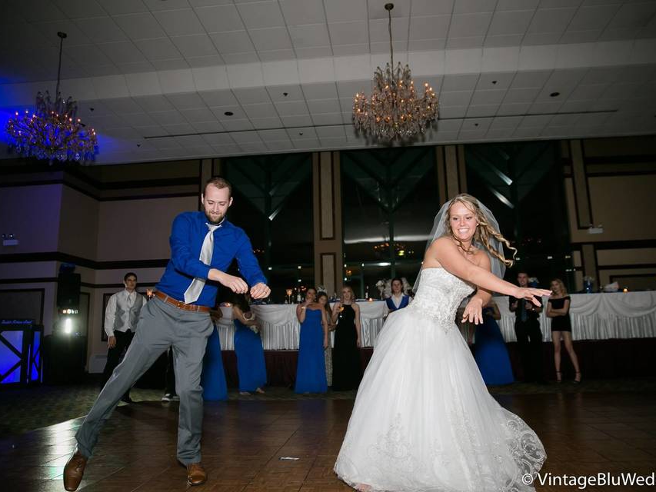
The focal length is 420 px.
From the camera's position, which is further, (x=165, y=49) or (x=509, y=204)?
(x=509, y=204)

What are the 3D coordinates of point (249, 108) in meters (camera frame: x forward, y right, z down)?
(8.31, -1.55, -2.72)

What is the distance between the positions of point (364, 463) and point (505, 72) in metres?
7.12

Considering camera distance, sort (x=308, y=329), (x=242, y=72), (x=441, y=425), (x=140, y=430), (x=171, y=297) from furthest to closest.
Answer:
(x=242, y=72)
(x=308, y=329)
(x=140, y=430)
(x=171, y=297)
(x=441, y=425)

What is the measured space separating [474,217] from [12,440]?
379 centimetres

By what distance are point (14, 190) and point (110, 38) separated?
5.27 metres

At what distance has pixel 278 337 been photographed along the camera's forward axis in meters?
6.66

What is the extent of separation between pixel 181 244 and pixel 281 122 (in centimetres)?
717

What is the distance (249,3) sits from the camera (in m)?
5.89

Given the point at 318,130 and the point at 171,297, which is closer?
the point at 171,297

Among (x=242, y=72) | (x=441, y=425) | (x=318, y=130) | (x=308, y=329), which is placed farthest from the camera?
(x=318, y=130)

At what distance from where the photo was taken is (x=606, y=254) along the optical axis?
9.60 meters

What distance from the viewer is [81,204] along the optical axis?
10.4m

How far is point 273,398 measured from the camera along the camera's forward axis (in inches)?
209

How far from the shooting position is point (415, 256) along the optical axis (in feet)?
34.8

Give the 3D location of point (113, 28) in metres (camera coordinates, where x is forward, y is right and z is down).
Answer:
(6.37, -3.22, -3.28)

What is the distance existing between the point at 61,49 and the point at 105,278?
5654 millimetres

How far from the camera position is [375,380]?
83.0 inches

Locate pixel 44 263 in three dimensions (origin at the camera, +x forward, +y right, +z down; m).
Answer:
(9.28, -6.17, 0.38)

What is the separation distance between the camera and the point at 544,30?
258 inches

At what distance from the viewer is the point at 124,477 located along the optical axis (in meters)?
2.39

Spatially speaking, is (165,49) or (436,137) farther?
(436,137)

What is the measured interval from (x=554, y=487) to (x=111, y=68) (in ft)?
28.0
